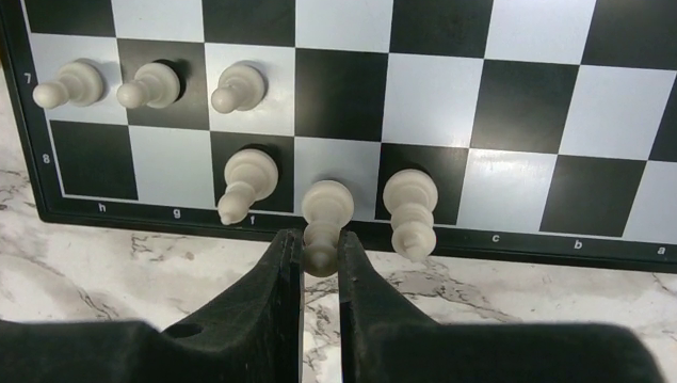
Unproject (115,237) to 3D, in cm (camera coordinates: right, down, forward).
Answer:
(-10.3, 2.1, 21.3)

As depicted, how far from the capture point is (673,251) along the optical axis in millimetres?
176

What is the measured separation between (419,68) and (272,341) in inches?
4.43

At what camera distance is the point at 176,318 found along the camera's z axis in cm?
23.1

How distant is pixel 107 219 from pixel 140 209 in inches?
0.62

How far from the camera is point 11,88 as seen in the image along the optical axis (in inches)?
6.68

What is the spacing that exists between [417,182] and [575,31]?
70mm

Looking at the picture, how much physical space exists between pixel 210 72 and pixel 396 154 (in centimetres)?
7.2

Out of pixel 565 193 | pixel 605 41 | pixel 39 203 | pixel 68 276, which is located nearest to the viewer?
pixel 605 41

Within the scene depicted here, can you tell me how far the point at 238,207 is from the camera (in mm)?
146

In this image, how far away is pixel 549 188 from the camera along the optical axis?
6.65 inches

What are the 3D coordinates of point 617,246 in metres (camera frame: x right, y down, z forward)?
(0.107, 0.021, 0.177)

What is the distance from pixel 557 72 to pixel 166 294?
194 mm

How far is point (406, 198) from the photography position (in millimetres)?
162

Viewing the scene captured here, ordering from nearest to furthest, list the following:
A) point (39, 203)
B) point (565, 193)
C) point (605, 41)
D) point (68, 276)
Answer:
point (605, 41) → point (565, 193) → point (39, 203) → point (68, 276)

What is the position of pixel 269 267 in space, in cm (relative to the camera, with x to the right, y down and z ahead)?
(-1.6, 1.8, 10.8)

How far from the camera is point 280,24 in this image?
15.2 cm

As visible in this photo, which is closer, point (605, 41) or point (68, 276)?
point (605, 41)

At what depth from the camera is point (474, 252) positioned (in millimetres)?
182

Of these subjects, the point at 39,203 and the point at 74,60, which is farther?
the point at 39,203

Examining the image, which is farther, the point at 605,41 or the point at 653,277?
the point at 653,277

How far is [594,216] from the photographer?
0.565 feet
